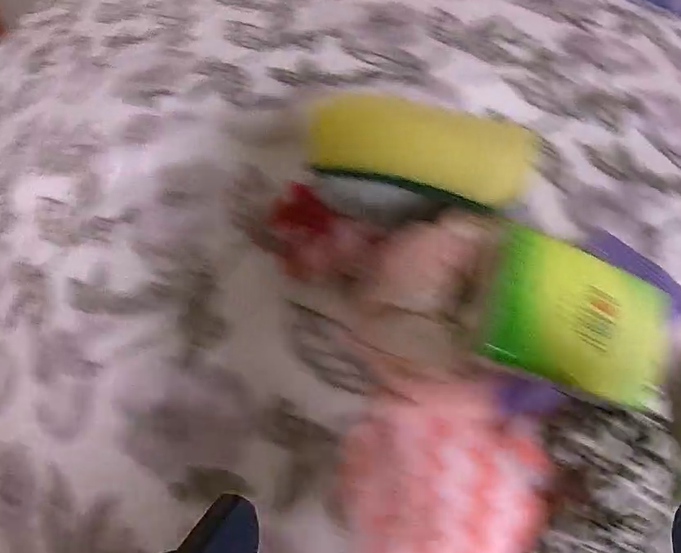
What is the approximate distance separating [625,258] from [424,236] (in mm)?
98

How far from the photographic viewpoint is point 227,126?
0.965ft

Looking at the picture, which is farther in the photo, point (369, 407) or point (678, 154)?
point (678, 154)

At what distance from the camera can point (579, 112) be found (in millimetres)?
257

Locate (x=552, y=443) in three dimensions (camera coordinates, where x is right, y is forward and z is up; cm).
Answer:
(7.2, 15.5, -5.7)

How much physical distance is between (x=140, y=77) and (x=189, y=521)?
0.310m

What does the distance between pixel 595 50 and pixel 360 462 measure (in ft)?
0.991

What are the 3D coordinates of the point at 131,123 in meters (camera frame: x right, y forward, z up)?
(-0.149, 0.317, 0.108)

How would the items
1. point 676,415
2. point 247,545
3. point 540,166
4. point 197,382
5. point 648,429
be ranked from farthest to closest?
point 540,166
point 197,382
point 676,415
point 648,429
point 247,545

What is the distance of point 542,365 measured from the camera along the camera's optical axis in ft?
0.457

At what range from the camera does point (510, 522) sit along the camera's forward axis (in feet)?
0.490

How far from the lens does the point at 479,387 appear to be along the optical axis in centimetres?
16.2

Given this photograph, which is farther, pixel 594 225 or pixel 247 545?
pixel 594 225

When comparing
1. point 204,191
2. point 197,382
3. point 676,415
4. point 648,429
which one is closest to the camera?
point 648,429

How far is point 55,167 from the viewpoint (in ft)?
1.036

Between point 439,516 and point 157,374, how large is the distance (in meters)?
0.147

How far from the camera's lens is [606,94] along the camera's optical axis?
0.251 metres

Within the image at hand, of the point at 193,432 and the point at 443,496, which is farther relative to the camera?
the point at 193,432

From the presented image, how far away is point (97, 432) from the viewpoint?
22.0 cm

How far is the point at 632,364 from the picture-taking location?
14.0cm

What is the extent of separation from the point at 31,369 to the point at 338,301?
0.183 meters

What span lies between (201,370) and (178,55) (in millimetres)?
254

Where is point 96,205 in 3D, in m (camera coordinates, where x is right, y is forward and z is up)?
(-0.155, 0.287, 0.049)
